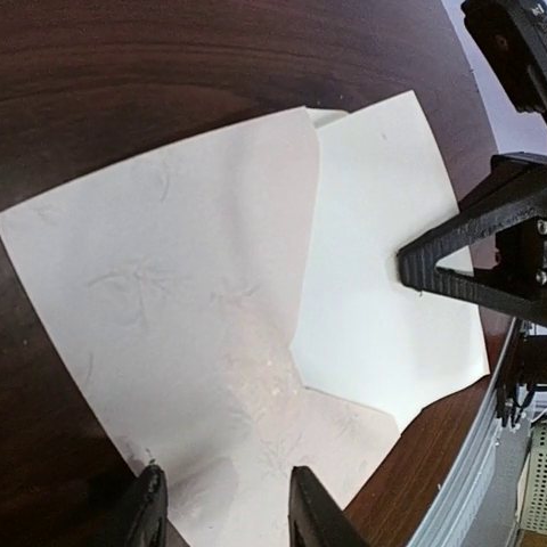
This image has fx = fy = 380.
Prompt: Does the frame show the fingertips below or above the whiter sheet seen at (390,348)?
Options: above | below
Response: below

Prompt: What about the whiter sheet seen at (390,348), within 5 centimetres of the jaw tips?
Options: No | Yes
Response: No

